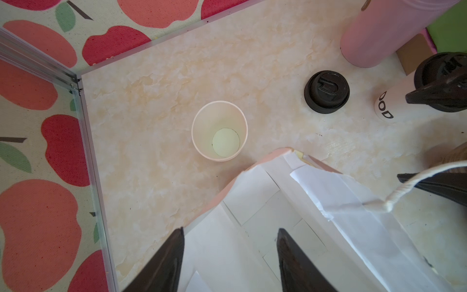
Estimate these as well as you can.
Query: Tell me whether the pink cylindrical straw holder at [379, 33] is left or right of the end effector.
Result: right
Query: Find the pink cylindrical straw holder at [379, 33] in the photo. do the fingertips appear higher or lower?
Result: lower
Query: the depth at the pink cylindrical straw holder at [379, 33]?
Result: approx. 29.7 cm
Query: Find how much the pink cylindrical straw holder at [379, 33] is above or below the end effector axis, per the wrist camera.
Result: up: 12.1 cm
